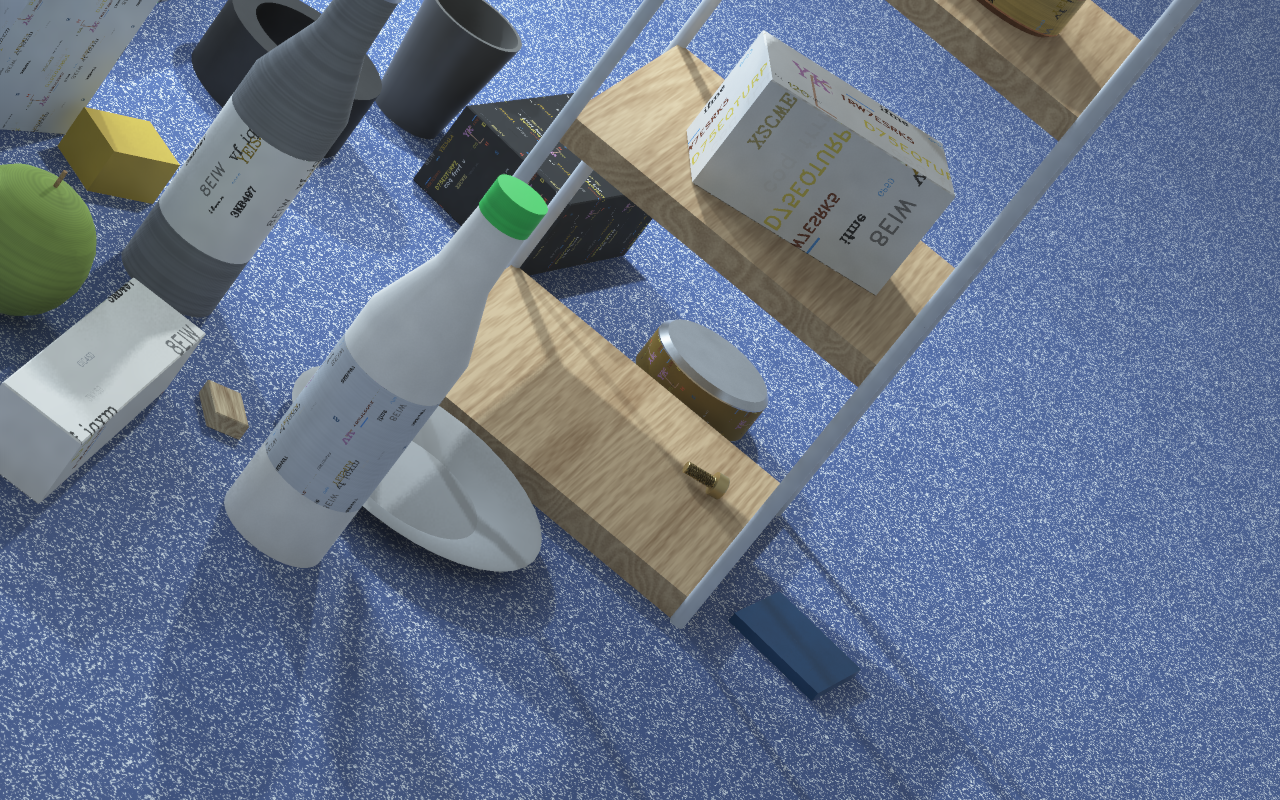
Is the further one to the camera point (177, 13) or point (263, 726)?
point (177, 13)

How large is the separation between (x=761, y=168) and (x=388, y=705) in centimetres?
41.6

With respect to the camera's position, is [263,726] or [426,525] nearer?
[263,726]

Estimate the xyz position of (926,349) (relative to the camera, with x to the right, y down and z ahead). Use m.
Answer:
(0.208, -0.037, 2.786)

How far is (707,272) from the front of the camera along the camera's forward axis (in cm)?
264.1

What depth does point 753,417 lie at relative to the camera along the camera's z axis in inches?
95.39

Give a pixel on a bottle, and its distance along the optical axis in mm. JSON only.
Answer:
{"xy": [378, 387], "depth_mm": 1921}

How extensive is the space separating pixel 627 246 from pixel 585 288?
8.3 centimetres

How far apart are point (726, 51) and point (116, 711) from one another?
4.485ft

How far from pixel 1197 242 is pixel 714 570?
1346 millimetres

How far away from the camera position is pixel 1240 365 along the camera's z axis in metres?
3.214

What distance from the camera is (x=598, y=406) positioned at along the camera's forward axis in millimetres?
2314

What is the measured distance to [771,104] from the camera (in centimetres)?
213.8

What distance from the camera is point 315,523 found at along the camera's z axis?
1.958 metres

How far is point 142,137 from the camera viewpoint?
2.185 meters

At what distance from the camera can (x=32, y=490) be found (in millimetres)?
1864

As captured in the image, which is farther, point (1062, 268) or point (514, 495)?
point (1062, 268)

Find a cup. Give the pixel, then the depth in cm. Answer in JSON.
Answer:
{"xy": [445, 63], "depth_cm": 247.9}

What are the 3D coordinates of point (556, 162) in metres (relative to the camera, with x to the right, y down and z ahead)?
(-0.053, -0.151, 2.446)
